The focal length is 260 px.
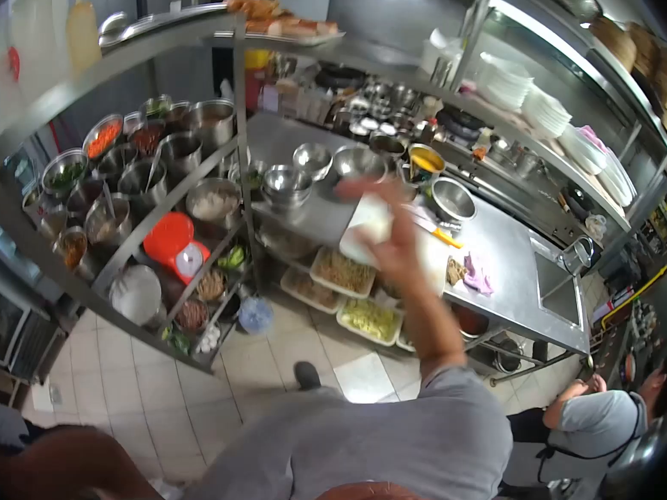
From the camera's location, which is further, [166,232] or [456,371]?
[166,232]

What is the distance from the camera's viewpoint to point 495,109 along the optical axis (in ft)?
1.755

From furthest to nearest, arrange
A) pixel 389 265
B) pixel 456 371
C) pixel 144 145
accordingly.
pixel 144 145
pixel 456 371
pixel 389 265

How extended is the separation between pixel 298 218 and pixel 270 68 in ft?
6.057

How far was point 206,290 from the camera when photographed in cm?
101.0

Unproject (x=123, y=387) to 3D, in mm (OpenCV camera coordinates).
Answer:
(-1271, 893, 1061)

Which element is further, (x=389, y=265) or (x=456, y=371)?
(x=456, y=371)

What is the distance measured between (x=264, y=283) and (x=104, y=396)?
1.381 m

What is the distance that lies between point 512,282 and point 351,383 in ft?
3.459

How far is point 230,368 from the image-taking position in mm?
1330

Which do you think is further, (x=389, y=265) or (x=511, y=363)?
(x=511, y=363)

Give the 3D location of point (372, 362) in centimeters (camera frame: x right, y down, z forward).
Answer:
(24.7, 69.5, 150.9)

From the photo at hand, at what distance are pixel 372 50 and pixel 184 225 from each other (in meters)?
1.930

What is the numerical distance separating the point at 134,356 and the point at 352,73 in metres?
2.685

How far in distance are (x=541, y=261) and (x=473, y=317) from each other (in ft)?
1.922

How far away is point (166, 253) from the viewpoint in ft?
2.181

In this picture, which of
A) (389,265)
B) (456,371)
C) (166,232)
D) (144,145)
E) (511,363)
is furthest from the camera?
(511,363)

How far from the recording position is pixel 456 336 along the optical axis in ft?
1.274

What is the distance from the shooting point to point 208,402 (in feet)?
3.877

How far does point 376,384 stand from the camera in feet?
4.714

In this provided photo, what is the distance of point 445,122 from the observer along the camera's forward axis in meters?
1.740

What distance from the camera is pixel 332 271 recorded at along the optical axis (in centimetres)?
111.4

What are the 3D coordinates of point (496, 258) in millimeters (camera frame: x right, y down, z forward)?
(708, 47, 983)
